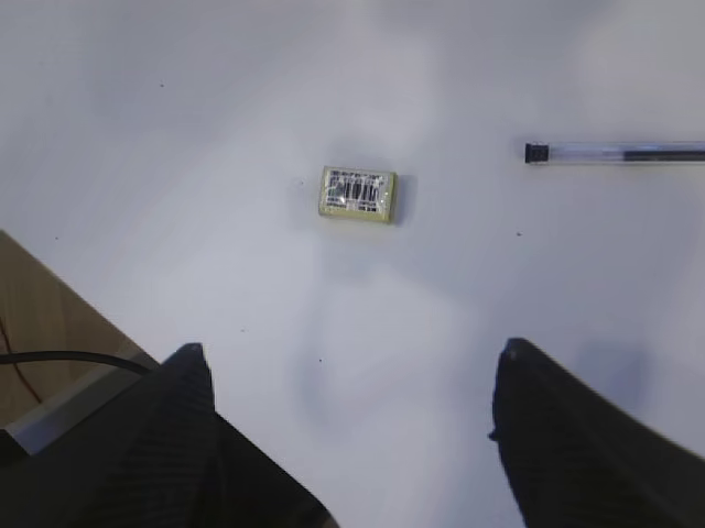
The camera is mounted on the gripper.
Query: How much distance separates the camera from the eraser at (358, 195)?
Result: It's about 23.0 cm away.
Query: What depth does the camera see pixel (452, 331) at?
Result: Roughly 22.9 cm.
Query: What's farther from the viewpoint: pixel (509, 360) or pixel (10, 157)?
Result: That would be pixel (10, 157).
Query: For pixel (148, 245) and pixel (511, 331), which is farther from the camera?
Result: My answer is pixel (148, 245).
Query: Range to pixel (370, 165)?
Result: Looks like 24.2 cm.
